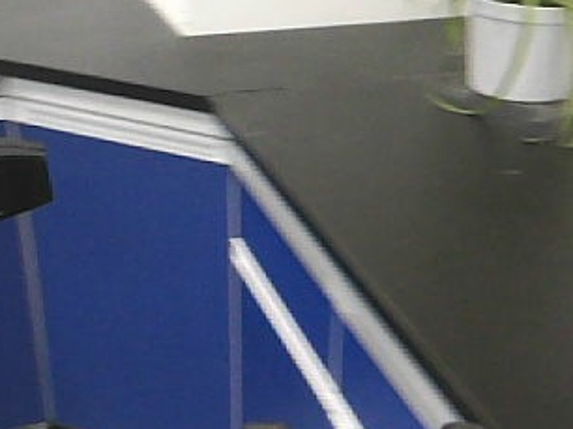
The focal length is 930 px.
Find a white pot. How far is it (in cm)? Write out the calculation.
Position in the image: (519, 47)
Edge pixels: (513, 100), (526, 6)
Size in pixels = √((526 - 513)² + (100 - 6)²) = 95 px
Physical size ≈ 12.3 cm
Distance from the camera = focal length × physical size / size in pixels = 930 × 12.3 / 95 = 120.4 cm
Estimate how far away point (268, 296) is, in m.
1.20
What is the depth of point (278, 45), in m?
1.41
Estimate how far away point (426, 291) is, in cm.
78.2
